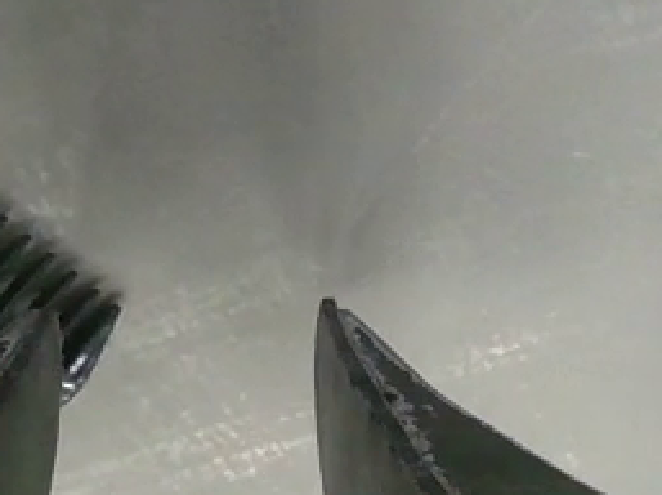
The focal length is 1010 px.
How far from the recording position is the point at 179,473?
189 mm

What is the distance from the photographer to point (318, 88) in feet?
0.453

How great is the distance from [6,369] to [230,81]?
5.0cm

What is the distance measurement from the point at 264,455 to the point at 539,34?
3.61 inches

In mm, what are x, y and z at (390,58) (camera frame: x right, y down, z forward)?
(8, -25, 135)

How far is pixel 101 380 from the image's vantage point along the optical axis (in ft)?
0.570

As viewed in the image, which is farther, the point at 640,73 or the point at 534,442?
the point at 534,442

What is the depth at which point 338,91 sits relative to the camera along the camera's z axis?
0.454ft

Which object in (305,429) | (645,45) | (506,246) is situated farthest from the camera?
(305,429)

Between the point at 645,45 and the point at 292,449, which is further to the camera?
the point at 292,449

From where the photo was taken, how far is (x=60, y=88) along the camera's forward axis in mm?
138

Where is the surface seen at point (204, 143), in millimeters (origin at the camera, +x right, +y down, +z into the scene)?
(-18, -15, 143)

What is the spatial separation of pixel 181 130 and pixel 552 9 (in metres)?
0.052

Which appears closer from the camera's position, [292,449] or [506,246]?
[506,246]

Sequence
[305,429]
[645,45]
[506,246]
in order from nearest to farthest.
[645,45], [506,246], [305,429]

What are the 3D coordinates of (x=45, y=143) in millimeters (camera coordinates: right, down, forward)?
(-42, -15, 143)

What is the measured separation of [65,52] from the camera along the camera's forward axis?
134 mm

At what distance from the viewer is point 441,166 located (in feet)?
0.479

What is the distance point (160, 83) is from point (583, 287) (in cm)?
7.2

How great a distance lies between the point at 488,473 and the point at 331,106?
6.4 centimetres

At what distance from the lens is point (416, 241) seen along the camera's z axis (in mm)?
154

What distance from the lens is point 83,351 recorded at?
0.525 ft

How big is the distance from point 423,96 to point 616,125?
0.087 ft
